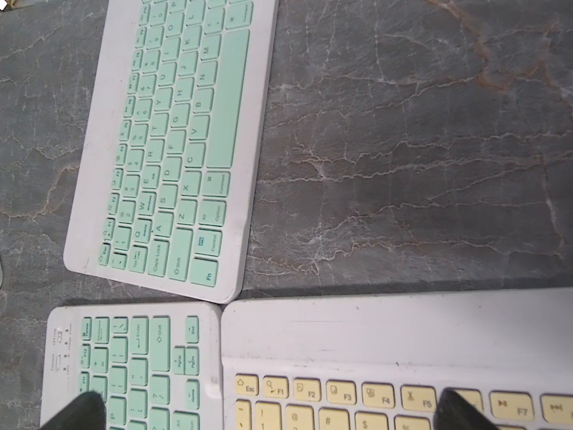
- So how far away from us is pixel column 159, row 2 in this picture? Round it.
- around 25 cm
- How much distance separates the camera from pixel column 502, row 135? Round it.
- around 16 cm
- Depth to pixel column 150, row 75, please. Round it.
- around 24 cm
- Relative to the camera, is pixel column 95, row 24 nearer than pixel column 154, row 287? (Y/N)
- N
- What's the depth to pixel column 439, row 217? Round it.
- around 16 cm
